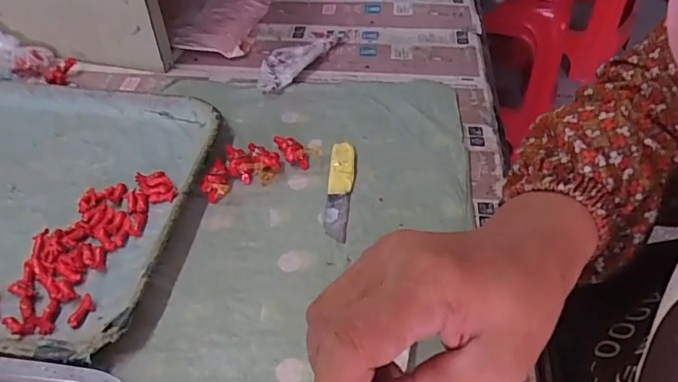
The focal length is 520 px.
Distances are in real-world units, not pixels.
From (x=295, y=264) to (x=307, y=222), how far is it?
40 millimetres

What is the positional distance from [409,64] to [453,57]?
50mm

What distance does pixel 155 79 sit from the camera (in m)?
0.525

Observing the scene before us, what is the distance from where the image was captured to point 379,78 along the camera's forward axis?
53.5 centimetres

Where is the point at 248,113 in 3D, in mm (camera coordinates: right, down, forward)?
(-84, -73, 482)

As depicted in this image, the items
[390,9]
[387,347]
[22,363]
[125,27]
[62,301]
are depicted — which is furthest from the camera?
[390,9]

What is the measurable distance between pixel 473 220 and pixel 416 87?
0.177 m

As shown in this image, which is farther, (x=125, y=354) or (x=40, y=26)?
(x=40, y=26)

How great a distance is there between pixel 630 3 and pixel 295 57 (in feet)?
4.757

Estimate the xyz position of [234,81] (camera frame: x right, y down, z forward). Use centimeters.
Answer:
(-10.8, -11.2, 53.0)

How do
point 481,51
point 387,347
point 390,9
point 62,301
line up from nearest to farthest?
point 387,347
point 62,301
point 481,51
point 390,9

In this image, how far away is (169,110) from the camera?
0.484m

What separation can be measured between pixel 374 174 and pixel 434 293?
0.803 ft

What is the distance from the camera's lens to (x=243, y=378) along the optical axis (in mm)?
319

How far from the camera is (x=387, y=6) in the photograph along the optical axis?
0.639m

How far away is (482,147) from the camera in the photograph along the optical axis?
460 mm

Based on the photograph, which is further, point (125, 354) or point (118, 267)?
point (118, 267)

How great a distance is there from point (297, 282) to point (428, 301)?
17.9cm

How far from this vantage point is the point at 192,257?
38.1 cm

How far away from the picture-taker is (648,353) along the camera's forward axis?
23.9 centimetres

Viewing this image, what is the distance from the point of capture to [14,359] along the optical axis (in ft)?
1.001

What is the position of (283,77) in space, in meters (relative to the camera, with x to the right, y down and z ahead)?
(-0.057, -0.116, 0.526)

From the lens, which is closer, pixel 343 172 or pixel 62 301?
pixel 62 301
